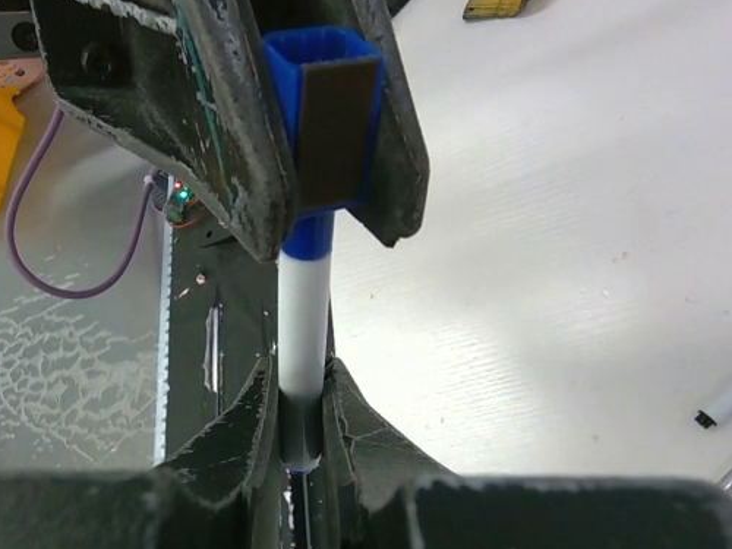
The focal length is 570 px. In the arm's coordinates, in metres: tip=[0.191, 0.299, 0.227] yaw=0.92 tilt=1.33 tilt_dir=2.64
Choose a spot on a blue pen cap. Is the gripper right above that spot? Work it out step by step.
Blue pen cap: at (290, 109)
Spot straight below the gripper: (498, 458)
Error right in the image ~ 0.044 m (measured in the arm's xy plane; from this camera angle, the point appears left of the landing spot)
Error up in the image ~ 0.007 m
Image right, in the arm's axes = (cos(yaw), sin(yaw)) = (cos(0.92), sin(0.92)) = (0.606, 0.796)
Image up, in the arm's axes = (-sin(yaw), cos(yaw)) = (-0.796, 0.606)
Move = error right * image right + error up * image up = 0.044 * (0.606, 0.796) + 0.007 * (-0.796, 0.606) = (0.021, 0.039) m
New position = tip + move = (0.191, 0.299) + (0.021, 0.039) = (0.212, 0.338) m
Distance to move = sqrt(0.021**2 + 0.039**2) = 0.044 m
Lined up (within 0.02 m)? 0.044 >= 0.02, so no
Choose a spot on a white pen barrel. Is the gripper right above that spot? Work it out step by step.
White pen barrel: at (305, 314)
Spot straight below the gripper: (498, 458)
Error right in the image ~ 0.026 m (measured in the arm's xy plane; from this camera angle, the point appears left of the landing spot)
Error up in the image ~ -0.006 m (measured in the arm's xy plane; from this camera angle, the point appears above the landing spot)
Image right, in the arm's axes = (cos(yaw), sin(yaw)) = (cos(0.92), sin(0.92)) = (0.606, 0.796)
Image up, in the arm's axes = (-sin(yaw), cos(yaw)) = (-0.796, 0.606)
Move = error right * image right + error up * image up = 0.026 * (0.606, 0.796) + (-0.006) * (-0.796, 0.606) = (0.021, 0.017) m
New position = tip + move = (0.191, 0.299) + (0.021, 0.017) = (0.212, 0.316) m
Distance to move = sqrt(0.021**2 + 0.017**2) = 0.027 m
Lined up (within 0.02 m)? 0.027 >= 0.02, so no
